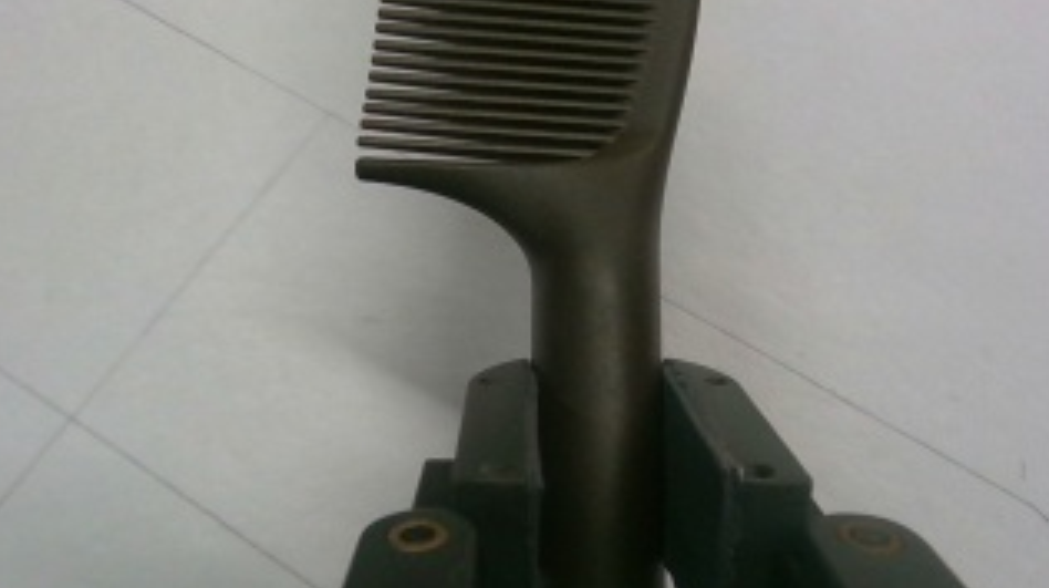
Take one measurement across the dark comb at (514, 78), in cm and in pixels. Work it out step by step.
Actual size ≈ 3.5 cm
Edge pixels: (370, 78), (639, 78)
Size in the image = 639 - 370 = 269 px
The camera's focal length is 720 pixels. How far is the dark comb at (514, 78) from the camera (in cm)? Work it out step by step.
Depth = focal length * actual size / size in the image = 720 * 3.5 / 269 = 9.4 cm
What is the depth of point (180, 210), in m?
0.171
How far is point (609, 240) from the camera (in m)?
0.090
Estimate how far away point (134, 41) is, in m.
0.185
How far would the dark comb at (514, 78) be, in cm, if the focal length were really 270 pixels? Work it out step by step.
Depth = focal length * actual size / size in the image = 270 * 3.5 / 269 = 3.5 cm
